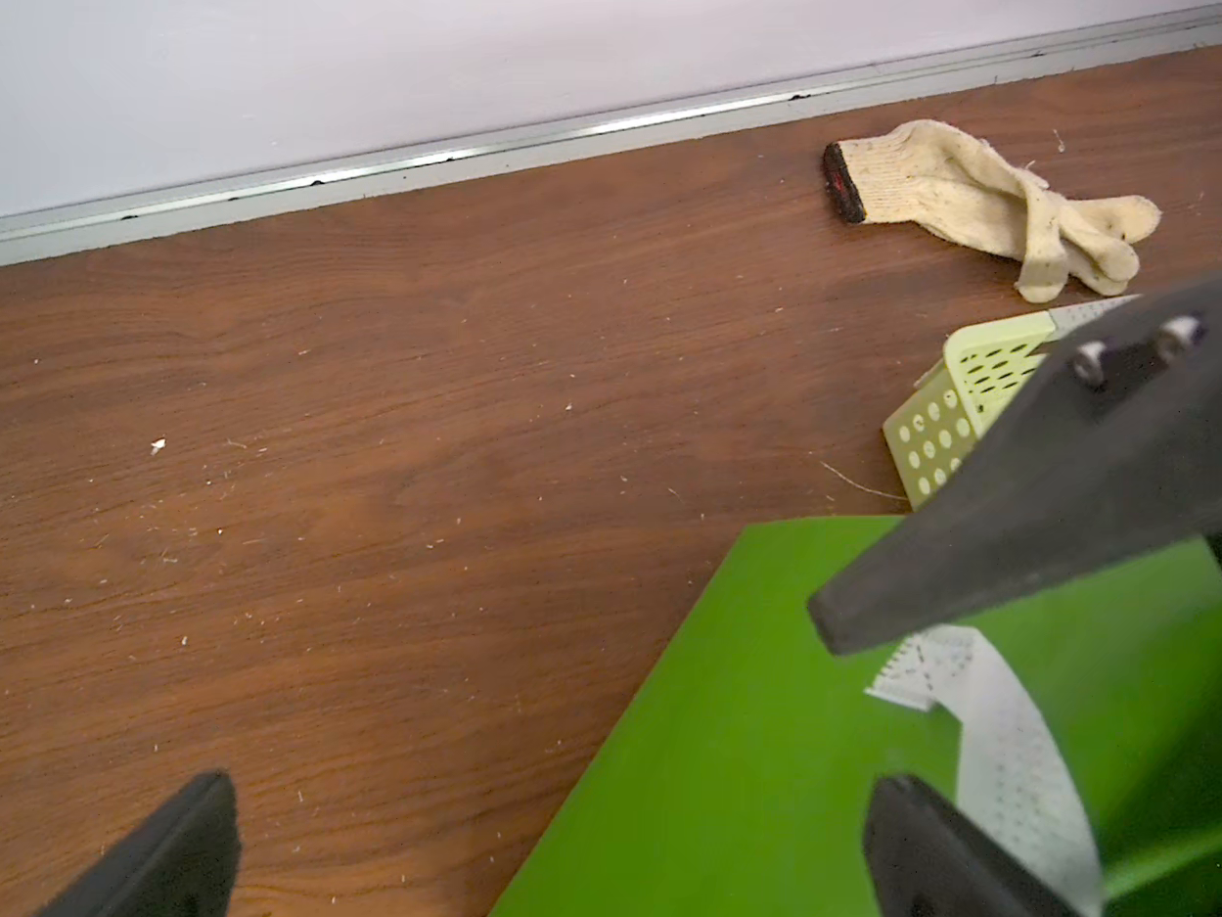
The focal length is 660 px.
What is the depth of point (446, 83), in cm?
43.8
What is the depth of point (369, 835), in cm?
31.7
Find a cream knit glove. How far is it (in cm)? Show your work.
Pixel: (996, 206)
Endpoints: (824, 152), (1139, 269)
Apparent size = sqrt((1139 - 824)^2 + (269 - 152)^2) = 336 px
True size: about 21.7 cm
Depth = focal length * true size / apparent size = 660 * 21.7 / 336 = 42.6 cm
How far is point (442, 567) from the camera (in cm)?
36.3
